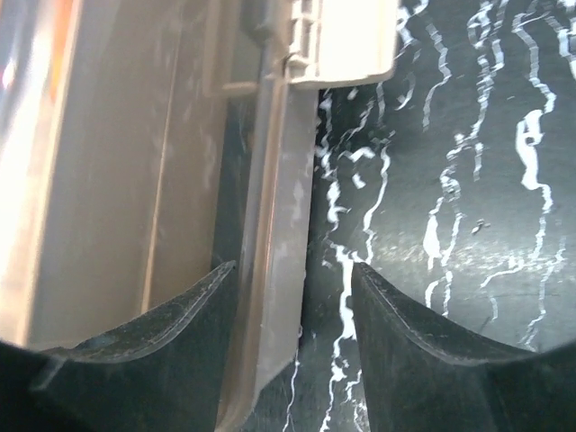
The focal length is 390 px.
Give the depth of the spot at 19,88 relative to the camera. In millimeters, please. approx. 125 mm
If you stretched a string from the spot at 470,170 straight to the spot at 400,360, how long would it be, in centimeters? approx. 21.3 cm
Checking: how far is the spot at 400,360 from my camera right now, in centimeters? approx. 7.4 cm
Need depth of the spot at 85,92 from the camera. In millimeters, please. approx. 131 mm
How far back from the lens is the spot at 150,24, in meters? approx. 0.143 m
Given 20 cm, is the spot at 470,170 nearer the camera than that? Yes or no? no
